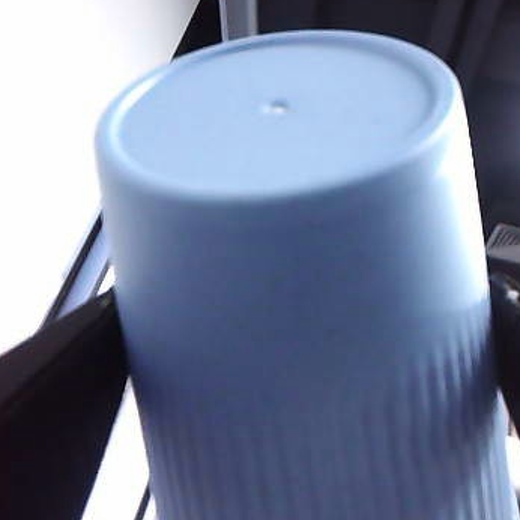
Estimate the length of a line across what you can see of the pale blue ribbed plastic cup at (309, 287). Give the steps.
Physical size ~ 5.9 cm
Endpoints: (117, 311), (485, 266)
Size in the image = sqrt((485 - 117)**2 + (311 - 266)**2) = 371 px
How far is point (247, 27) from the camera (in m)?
2.70
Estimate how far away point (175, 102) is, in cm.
10.7
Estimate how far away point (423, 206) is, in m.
0.10
